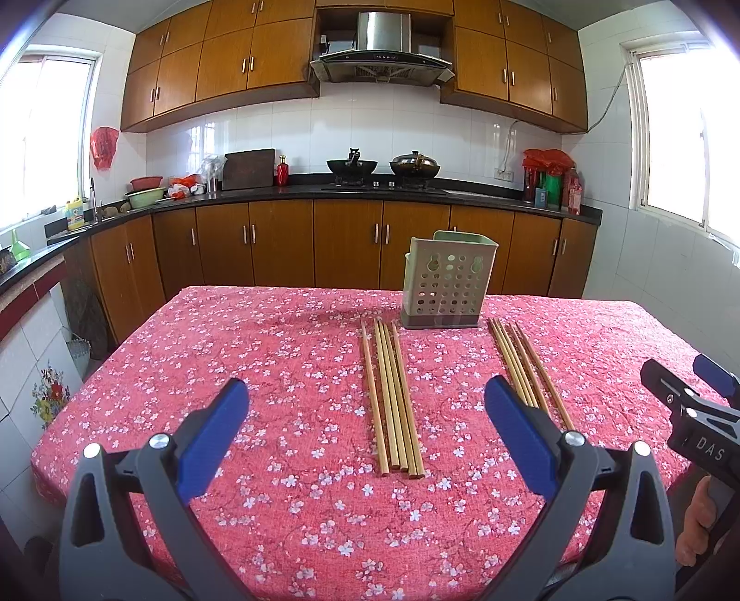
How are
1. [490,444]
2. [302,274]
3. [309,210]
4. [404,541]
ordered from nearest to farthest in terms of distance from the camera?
[404,541], [490,444], [309,210], [302,274]

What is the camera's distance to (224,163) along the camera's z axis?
70.27 inches

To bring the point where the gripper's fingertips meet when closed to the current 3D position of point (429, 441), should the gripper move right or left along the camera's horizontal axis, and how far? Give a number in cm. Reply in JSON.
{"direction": "right", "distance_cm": 5.9}

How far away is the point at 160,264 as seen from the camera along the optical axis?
62.54 inches

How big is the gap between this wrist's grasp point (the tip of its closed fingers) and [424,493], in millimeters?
147

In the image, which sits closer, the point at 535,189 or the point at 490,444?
the point at 490,444

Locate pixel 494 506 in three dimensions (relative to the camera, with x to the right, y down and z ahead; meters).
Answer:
(0.105, 0.171, 0.174)

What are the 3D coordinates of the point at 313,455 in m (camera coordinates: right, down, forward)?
(-0.049, 0.137, 0.225)

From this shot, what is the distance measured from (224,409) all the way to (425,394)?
0.842ft

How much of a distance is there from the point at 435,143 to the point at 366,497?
2.169 meters

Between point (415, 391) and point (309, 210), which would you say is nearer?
point (415, 391)

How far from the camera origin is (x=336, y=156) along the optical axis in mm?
1873

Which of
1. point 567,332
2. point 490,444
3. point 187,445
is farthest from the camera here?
point 567,332

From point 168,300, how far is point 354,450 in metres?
2.073

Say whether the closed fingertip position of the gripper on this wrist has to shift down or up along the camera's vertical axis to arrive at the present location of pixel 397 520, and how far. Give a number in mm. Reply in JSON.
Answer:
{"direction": "down", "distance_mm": 133}

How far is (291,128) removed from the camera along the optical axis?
1771 millimetres

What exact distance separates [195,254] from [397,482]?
1.827 m

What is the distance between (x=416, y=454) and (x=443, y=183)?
207.8 centimetres

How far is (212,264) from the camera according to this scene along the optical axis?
5.251 ft

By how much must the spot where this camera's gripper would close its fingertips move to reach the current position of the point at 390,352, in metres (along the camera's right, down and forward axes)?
(0.030, 0.032, 0.247)

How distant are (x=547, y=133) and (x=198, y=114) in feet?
9.441

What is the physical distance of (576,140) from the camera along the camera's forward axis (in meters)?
1.557

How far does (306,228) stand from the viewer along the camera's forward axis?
1.526 metres

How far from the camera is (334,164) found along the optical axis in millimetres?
1566

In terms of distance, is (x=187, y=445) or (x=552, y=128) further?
(x=552, y=128)

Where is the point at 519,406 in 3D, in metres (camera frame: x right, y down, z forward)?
(0.054, 0.037, 0.086)

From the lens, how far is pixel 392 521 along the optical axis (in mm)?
170
